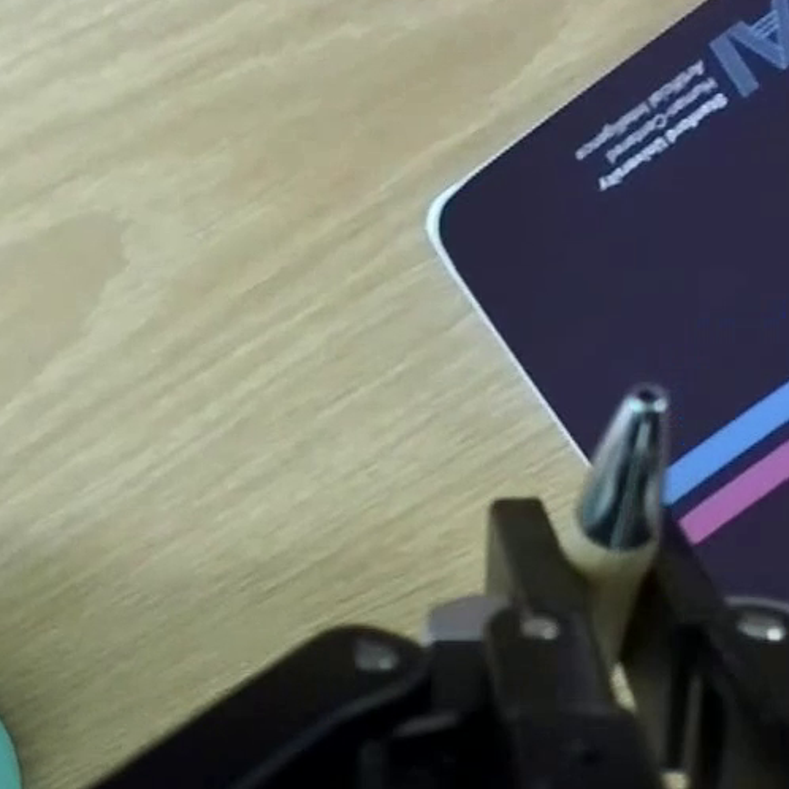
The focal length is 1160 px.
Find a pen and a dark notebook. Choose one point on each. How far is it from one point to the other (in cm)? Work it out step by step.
Pen: at (609, 548), depth: about 14.4 cm
Dark notebook: at (756, 236), depth: about 29.6 cm
Difference in the image plane: about 9.4 cm
Depth difference = 29.6 - 14.4 = 15.2 cm
Distance = sqrt(difference in the image plane^2 + depth difference^2) = sqrt(9.4^2 + 15.2^2) = 17.9 cm
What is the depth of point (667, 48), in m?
0.29
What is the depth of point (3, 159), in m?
0.29
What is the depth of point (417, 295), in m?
0.30
